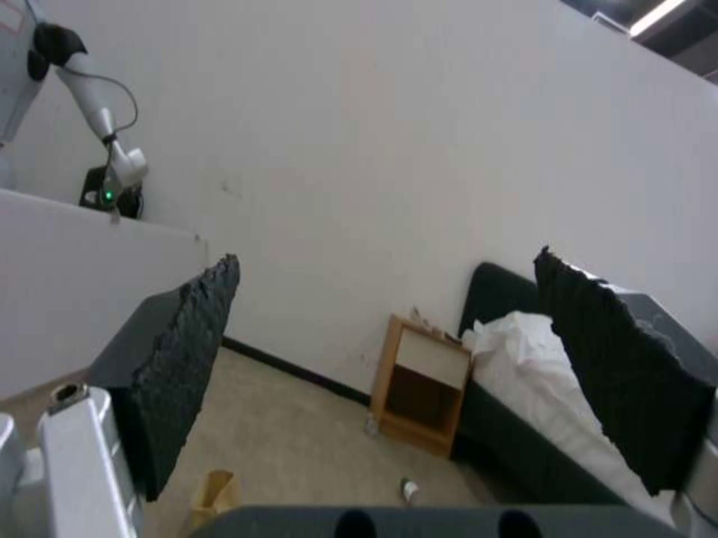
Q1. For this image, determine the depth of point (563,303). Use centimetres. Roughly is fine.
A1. Roughly 12 cm.

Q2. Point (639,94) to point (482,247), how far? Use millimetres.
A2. About 1203 mm, straight-line.

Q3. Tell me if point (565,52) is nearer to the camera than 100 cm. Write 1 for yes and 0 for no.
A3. 0

